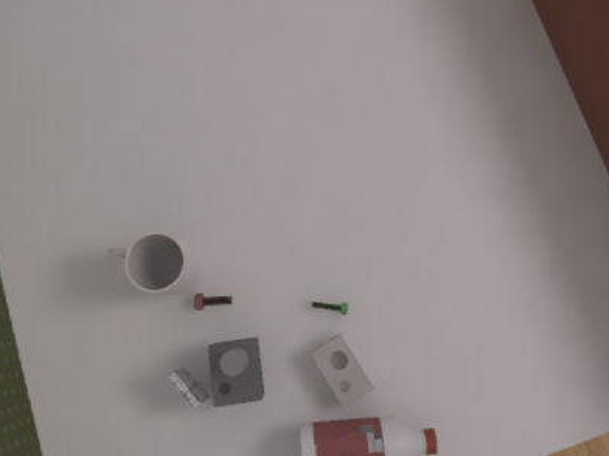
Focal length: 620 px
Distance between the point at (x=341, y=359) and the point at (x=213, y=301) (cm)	18.1 centimetres
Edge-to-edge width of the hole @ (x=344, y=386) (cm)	1.4 centimetres
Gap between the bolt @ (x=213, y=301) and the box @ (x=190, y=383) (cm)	7.3 centimetres
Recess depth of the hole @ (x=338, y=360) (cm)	1.3 centimetres
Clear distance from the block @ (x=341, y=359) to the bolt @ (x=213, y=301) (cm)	12.0 centimetres
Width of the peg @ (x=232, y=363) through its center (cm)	2.9 centimetres
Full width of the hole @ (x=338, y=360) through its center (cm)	2.3 centimetres
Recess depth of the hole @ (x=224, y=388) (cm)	0.9 centimetres
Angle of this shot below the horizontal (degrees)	83 degrees
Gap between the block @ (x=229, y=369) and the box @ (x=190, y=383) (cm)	1.3 centimetres
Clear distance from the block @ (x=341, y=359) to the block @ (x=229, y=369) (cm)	6.5 centimetres
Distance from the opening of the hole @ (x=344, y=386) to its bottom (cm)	0.7 centimetres
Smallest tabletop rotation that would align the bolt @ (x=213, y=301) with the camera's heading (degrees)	90 degrees
